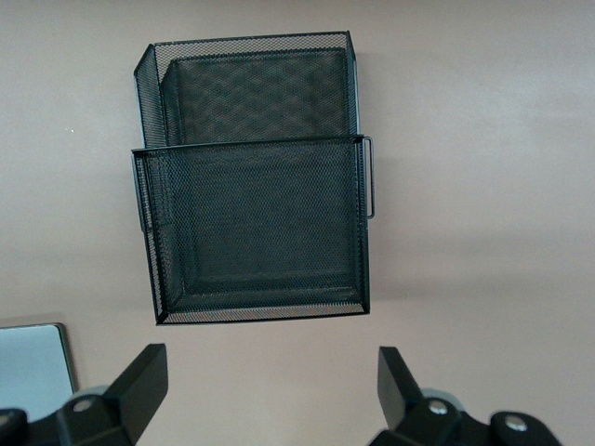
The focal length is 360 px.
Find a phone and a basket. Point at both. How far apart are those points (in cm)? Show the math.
Phone: pixel (35, 371), depth: about 58.6 cm
Basket: pixel (255, 225), depth: about 53.8 cm
Gap across the image: about 43.9 cm
Depth gap = 58.6 - 53.8 = 4.8 cm
Straight-line distance = sqrt(gap across the image^2 + depth gap^2) = sqrt(43.9^2 + 4.8^2) = 44.2 cm
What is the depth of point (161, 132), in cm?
45.6
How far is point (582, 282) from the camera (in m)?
0.553
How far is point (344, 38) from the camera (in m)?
0.495
